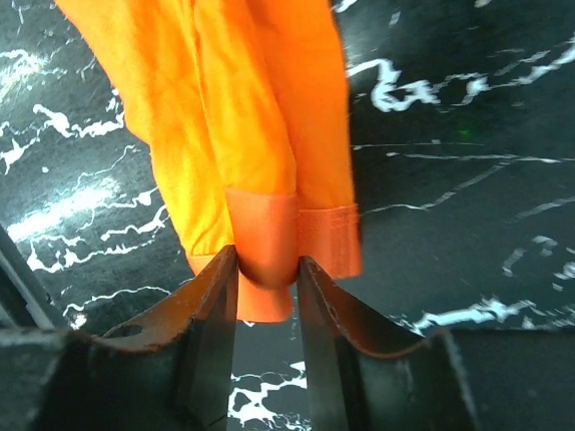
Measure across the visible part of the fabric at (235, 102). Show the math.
Real span ≈ 8.6 cm
Opposite edges: (151, 148), (340, 47)
Span in the image = √((340 − 151)² + (148 − 47)²) = 214 px
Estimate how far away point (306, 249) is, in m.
0.164
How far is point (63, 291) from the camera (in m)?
0.242
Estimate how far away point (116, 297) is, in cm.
23.2
